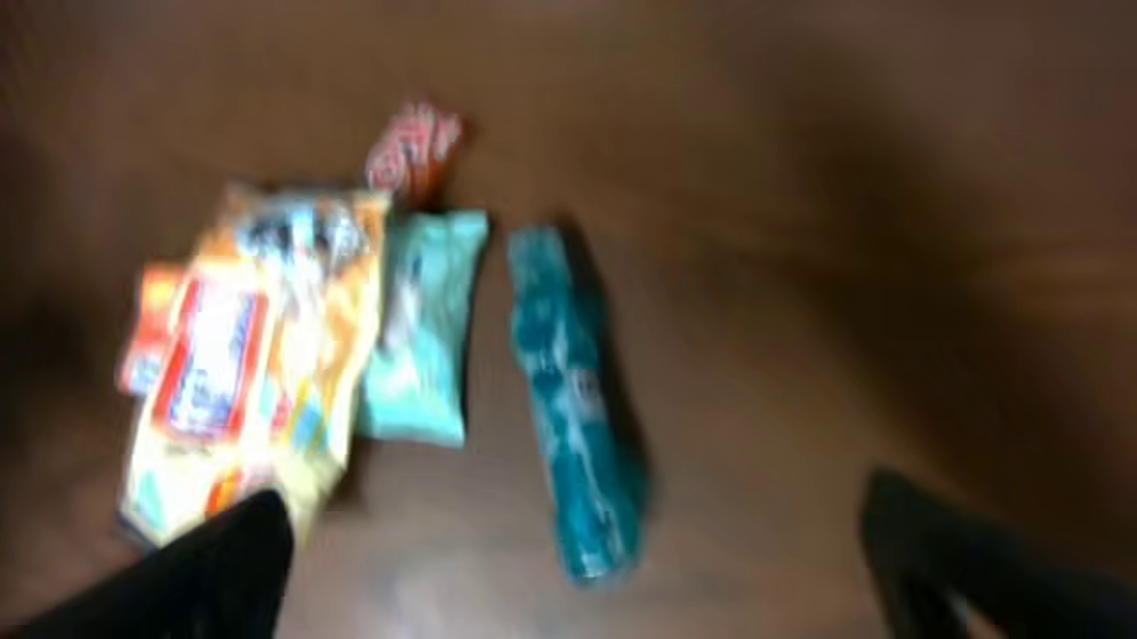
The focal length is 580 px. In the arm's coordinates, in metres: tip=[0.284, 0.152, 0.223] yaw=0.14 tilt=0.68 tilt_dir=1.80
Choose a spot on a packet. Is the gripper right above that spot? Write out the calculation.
Packet: pixel (413, 375)
Going straight down, the gripper lands at: (592, 488)
Gap right in the image ≈ -0.097 m
Gap up in the image ≈ 0.057 m
Image right, in the arm's axes = (cos(yaw), sin(yaw)) = (cos(0.14), sin(0.14)) = (0.990, 0.140)
Image up, in the arm's axes = (-sin(yaw), cos(yaw)) = (-0.140, 0.990)
Move = gap right * image right + gap up * image up = -0.097 * (0.990, 0.140) + 0.057 * (-0.140, 0.990) = (-0.104, 0.043) m
Target = tip + move = (0.284, 0.152) + (-0.104, 0.043) = (0.180, 0.195) m
Distance to move = sqrt((-0.104)^2 + 0.043^2) = 0.113 m
Lined up (within 0.02 m)? 0.113 >= 0.02, so no
